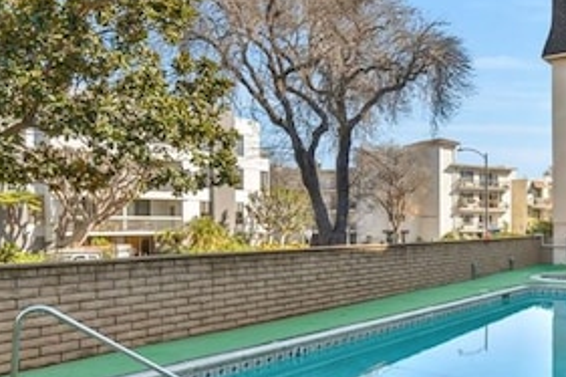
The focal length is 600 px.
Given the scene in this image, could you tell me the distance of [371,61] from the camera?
15162 mm

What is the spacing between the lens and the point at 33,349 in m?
6.85

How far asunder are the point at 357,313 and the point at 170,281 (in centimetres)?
339

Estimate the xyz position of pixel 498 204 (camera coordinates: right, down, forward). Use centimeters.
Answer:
(2251, 164, 5988)

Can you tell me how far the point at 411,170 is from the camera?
43325 mm

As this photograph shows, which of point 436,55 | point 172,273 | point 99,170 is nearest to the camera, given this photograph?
point 172,273

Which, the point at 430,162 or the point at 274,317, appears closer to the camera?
the point at 274,317

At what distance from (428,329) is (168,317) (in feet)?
14.0

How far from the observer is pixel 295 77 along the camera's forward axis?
50.8 feet

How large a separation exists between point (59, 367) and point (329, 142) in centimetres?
1100

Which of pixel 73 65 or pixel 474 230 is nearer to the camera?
pixel 73 65

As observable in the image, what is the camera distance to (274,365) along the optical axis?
7.48 metres

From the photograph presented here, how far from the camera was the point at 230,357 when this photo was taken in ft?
23.4

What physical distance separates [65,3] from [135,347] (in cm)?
436

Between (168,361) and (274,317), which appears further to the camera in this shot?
(274,317)

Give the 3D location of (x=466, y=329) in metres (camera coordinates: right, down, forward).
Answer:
(3.15, 2.43, 9.84)

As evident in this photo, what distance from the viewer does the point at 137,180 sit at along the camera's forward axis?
1149 cm

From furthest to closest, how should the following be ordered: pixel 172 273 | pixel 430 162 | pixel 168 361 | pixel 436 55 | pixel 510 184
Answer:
pixel 510 184
pixel 430 162
pixel 436 55
pixel 172 273
pixel 168 361

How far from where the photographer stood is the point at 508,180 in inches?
2425

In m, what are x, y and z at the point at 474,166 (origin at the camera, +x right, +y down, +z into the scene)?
(19.68, -2.31, 59.52)

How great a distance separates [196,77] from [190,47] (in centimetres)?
469

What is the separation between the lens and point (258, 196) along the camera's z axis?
118ft

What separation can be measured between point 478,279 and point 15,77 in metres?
11.6
